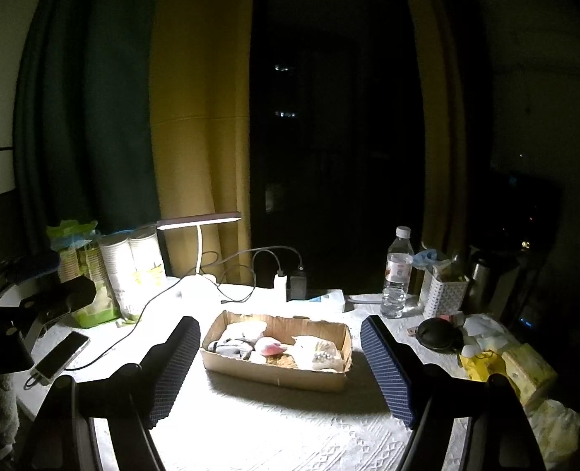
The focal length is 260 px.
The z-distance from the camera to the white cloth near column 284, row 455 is 26.2cm.
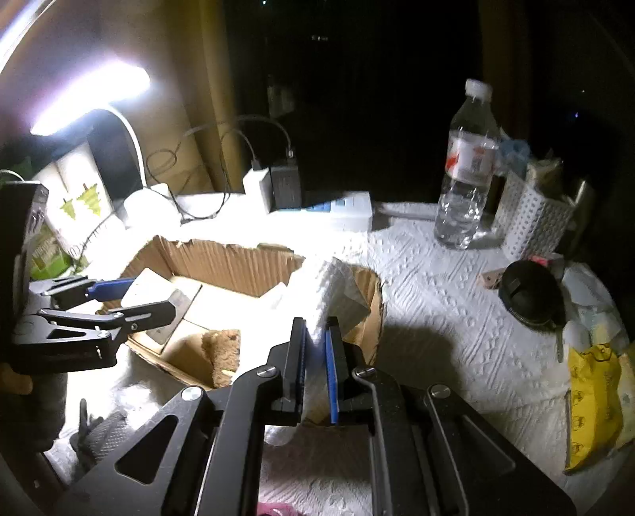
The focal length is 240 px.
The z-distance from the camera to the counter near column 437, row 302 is 24.5cm.
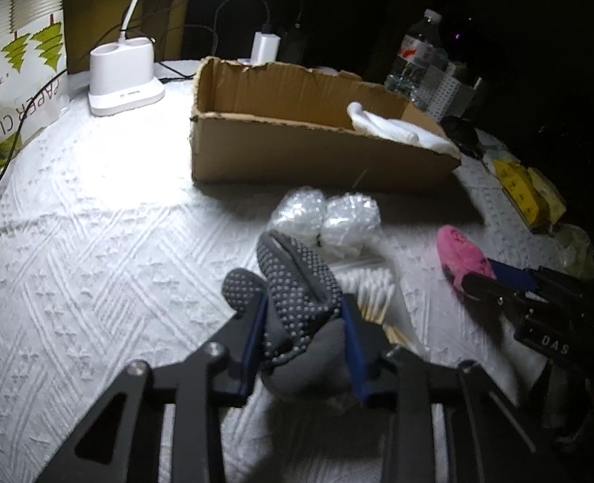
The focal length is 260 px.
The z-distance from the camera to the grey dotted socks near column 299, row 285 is 11.6cm.
